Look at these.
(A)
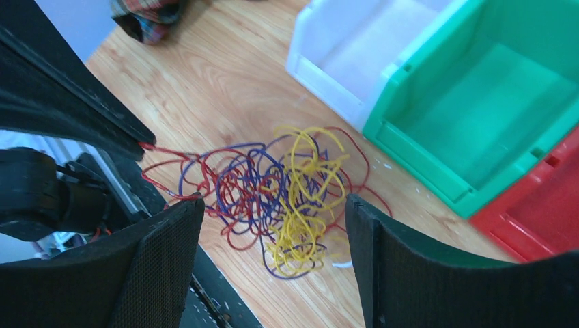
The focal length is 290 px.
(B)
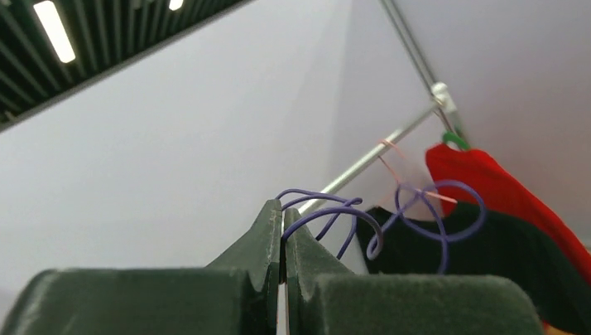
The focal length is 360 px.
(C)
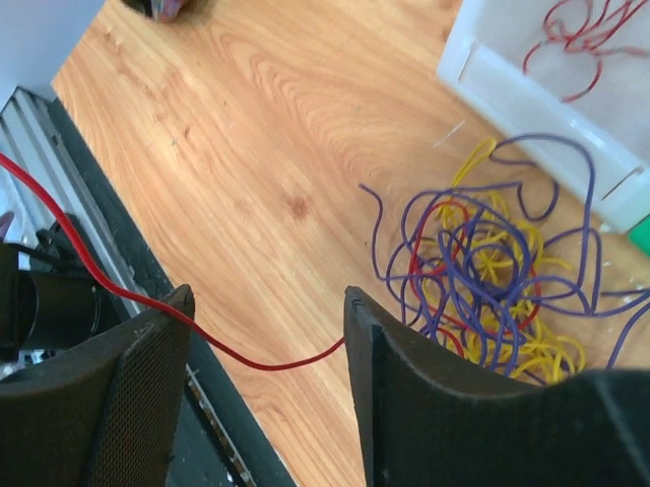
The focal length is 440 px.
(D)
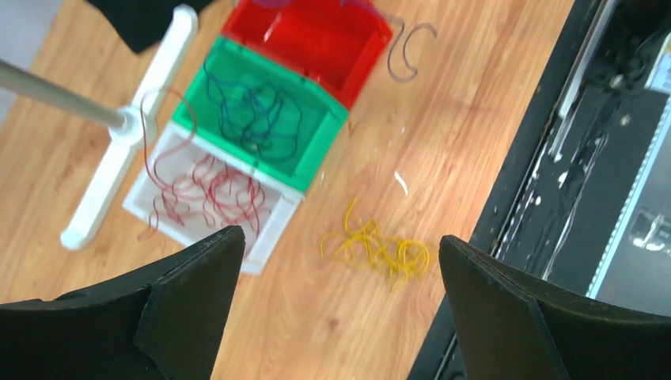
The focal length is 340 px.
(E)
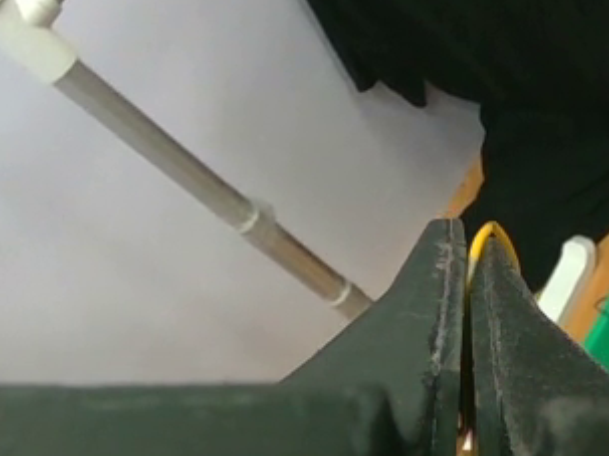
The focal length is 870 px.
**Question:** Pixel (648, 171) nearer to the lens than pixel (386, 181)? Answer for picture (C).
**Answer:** yes

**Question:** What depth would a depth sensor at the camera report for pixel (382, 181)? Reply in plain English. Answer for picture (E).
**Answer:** The estimated depth of pixel (382, 181) from the camera is 93.9 cm.

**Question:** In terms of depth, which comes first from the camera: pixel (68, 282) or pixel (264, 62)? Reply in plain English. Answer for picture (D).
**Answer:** Of the two, pixel (68, 282) and pixel (264, 62), the one nearest the camera is pixel (264, 62).

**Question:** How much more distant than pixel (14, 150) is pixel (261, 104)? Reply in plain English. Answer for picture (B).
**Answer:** Compared with pixel (14, 150), pixel (261, 104) is farther from the lens by 20.5 cm.

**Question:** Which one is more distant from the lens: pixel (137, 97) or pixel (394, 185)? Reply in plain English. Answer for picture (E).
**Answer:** Ranking pixel (137, 97) and pixel (394, 185) by depth, the farther comes out as pixel (394, 185).

